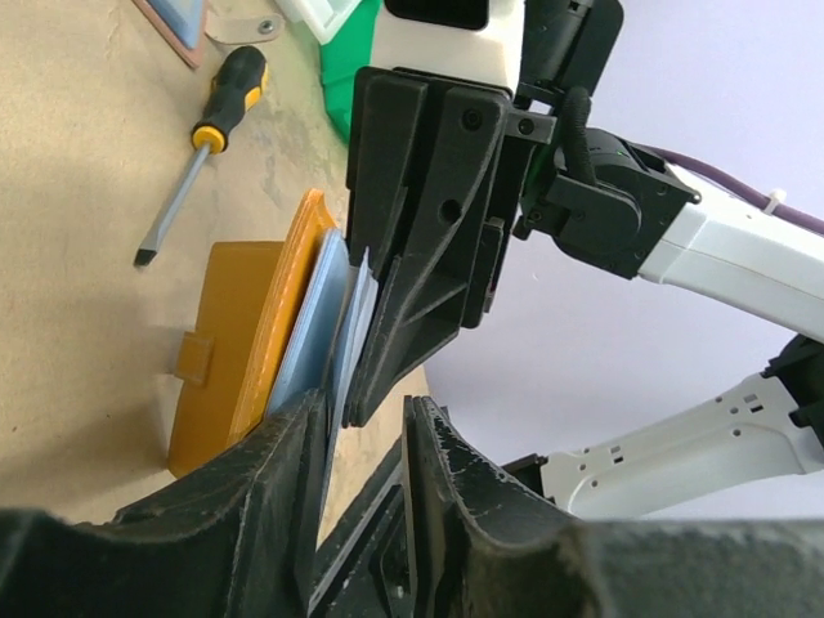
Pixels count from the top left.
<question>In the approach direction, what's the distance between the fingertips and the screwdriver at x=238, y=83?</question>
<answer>That'd be 25.1 centimetres.</answer>
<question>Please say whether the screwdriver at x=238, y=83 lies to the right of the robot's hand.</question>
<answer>No</answer>
